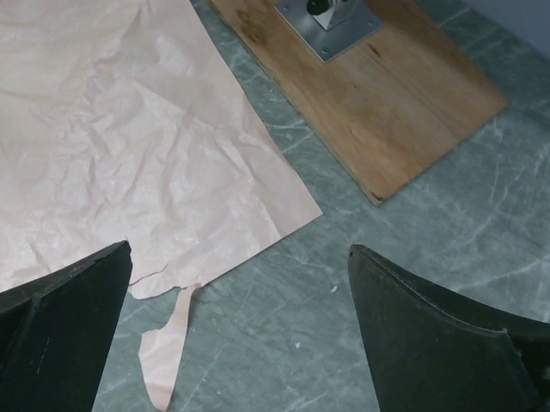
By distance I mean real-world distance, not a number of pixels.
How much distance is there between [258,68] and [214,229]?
0.205 metres

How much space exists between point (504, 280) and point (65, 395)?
1.479ft

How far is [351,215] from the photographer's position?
0.417 m

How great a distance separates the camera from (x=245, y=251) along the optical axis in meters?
0.389

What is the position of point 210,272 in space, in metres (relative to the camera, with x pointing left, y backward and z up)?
(0.066, -0.378, -0.068)

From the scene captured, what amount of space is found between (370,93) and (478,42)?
7.28 inches

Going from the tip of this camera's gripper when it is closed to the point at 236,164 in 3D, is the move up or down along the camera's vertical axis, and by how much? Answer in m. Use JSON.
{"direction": "up", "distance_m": 0.064}

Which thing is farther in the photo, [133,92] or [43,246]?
[133,92]

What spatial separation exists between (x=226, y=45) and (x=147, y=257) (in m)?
0.270

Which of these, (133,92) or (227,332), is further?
(133,92)

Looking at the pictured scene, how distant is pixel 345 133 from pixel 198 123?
0.168 metres

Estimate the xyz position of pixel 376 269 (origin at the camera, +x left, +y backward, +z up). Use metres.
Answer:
(-0.031, -0.117, -0.020)

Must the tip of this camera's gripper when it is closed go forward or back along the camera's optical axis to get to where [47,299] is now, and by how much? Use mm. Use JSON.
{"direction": "back", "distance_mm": 62}

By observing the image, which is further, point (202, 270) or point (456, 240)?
point (456, 240)

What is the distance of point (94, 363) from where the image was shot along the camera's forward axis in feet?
0.370

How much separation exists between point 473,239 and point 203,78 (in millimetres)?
360

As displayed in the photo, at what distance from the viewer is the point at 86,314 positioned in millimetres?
106

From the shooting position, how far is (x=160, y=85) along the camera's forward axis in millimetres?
423

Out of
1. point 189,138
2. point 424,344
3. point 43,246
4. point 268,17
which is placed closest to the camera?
point 424,344

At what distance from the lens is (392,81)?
0.456 meters

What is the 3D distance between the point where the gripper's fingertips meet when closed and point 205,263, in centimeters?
24.1

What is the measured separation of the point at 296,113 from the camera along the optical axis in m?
0.440

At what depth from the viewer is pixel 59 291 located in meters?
0.092

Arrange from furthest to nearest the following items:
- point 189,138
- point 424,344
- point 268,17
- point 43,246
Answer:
point 268,17 > point 189,138 > point 43,246 > point 424,344

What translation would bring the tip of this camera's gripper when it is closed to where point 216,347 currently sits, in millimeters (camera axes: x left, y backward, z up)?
(42, -213, -120)

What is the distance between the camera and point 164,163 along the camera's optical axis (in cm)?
40.0

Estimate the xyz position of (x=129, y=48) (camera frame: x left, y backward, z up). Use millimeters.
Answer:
(172, -426, 186)
